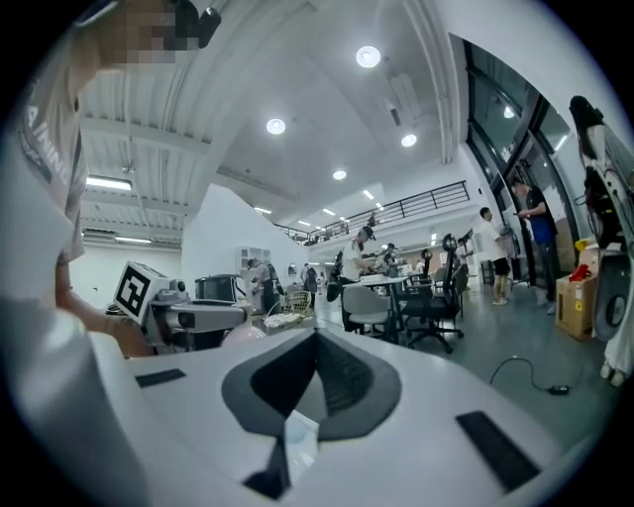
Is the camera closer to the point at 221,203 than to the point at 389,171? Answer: yes
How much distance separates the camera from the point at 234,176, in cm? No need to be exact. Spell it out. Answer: five hundred fifty centimetres
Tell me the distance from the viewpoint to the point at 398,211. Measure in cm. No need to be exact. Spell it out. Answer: five hundred sixteen centimetres
